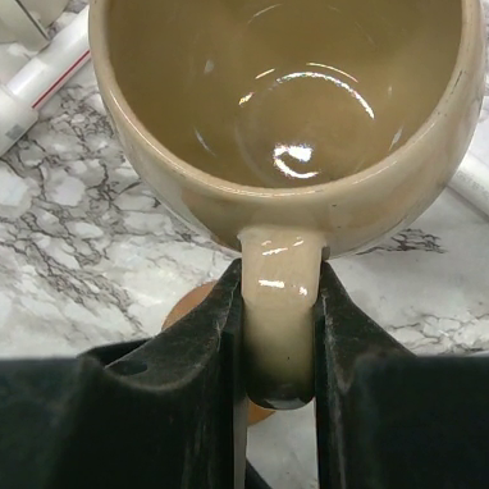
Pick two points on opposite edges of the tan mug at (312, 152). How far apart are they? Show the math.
True size: about 8.1 cm
Endpoints: (126, 152), (464, 152)
Apparent size = 464 - 126 = 338 px
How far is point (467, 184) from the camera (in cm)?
31.7
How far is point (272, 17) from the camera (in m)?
0.165
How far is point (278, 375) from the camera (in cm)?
10.8
